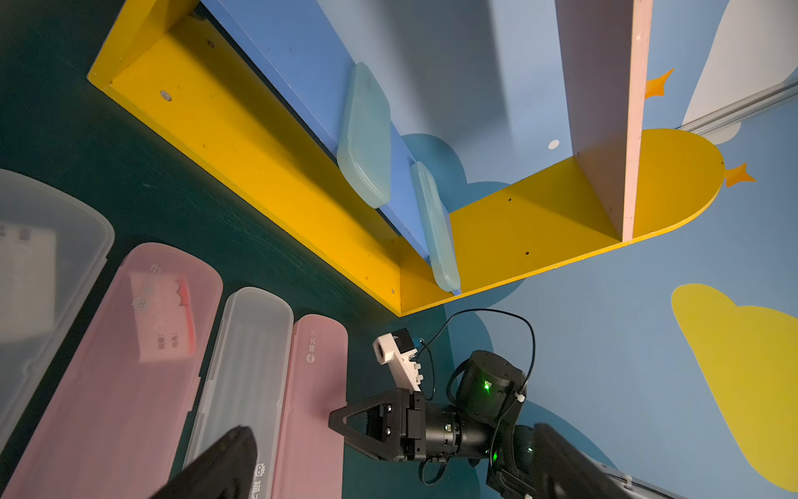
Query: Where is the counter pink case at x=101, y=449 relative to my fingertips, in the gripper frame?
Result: 19.0 cm to the left / 8.9 cm down / 5.0 cm forward
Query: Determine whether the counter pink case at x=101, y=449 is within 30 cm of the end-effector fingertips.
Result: yes
